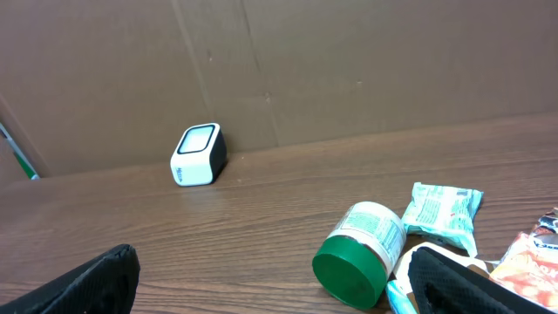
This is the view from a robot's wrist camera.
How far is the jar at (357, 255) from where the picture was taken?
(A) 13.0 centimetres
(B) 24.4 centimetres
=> B
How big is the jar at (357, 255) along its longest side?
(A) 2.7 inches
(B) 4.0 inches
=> B
